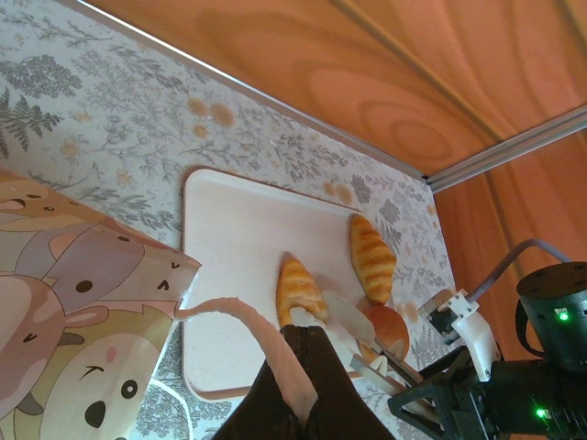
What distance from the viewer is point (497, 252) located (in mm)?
811

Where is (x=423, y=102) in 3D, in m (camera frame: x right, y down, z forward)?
(0.255, -0.231, 0.703)

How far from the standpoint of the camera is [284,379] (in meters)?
0.07

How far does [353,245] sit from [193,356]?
324 millimetres

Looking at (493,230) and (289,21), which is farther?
(493,230)

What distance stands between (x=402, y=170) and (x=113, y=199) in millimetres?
660

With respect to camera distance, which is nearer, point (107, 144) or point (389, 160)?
point (107, 144)

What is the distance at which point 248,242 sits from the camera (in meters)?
0.47

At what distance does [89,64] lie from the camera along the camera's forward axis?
41.3cm

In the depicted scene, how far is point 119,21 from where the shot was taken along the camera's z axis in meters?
0.47

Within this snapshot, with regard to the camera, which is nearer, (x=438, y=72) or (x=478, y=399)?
(x=478, y=399)

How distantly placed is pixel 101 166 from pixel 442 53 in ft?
1.80

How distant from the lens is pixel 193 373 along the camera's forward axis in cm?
36.4

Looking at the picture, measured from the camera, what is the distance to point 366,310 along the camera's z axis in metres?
0.58

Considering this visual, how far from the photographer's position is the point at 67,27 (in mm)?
410

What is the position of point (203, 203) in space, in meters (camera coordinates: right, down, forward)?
(-0.113, -0.020, 0.446)

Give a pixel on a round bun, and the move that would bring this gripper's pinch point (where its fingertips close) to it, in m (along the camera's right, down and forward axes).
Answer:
(385,330), offset (0.132, 0.130, 0.427)

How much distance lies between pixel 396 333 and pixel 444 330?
0.22 metres
